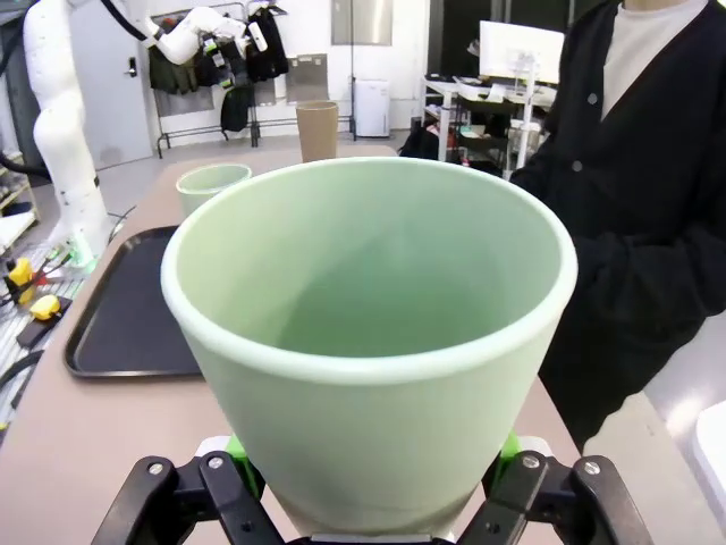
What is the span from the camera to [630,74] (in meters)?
0.427

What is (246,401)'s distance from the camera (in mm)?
63

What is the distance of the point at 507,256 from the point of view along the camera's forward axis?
0.099m

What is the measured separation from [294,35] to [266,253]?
4.152 m

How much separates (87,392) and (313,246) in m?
0.410

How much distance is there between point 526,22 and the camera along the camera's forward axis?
3.618m

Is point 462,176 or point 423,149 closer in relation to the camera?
point 462,176

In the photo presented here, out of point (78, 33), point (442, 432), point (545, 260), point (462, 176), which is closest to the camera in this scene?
point (442, 432)

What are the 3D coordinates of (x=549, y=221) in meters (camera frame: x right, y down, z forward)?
(0.040, -0.014, 0.083)

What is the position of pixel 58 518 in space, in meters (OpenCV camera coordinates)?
(-0.277, 0.207, 0.253)

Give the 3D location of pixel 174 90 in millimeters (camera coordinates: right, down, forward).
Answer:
(-1811, -1877, 3306)

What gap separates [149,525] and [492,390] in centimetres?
8.1

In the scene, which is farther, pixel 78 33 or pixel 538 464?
pixel 78 33

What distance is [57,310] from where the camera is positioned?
2.226 ft

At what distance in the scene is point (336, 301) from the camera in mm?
132

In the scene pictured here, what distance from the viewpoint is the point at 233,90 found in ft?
11.298

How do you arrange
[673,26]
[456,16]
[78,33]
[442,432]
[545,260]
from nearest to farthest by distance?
[442,432]
[545,260]
[673,26]
[78,33]
[456,16]

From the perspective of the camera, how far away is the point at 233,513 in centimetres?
7.8

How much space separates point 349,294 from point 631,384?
62.4cm

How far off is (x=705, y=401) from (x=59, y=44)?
8.398 ft

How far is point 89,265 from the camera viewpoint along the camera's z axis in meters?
0.813

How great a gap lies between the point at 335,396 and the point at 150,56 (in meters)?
4.287

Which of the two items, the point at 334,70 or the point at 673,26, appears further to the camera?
the point at 334,70
